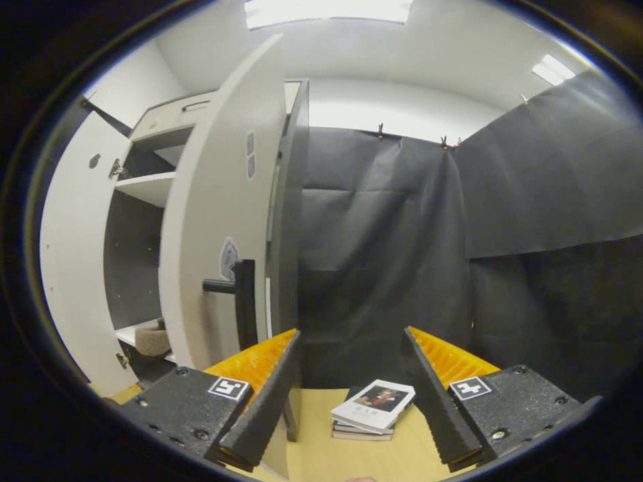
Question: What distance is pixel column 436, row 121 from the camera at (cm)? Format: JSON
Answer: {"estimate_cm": 103.7}

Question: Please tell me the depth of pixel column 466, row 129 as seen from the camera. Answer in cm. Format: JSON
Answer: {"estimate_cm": 103.2}

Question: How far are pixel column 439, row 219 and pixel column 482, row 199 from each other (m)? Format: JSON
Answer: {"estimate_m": 0.236}

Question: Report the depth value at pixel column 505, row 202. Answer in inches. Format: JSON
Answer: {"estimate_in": 24.6}

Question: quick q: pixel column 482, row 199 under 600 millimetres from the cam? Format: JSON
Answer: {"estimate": false}

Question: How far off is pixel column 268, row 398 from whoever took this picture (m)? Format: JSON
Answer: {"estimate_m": 0.069}

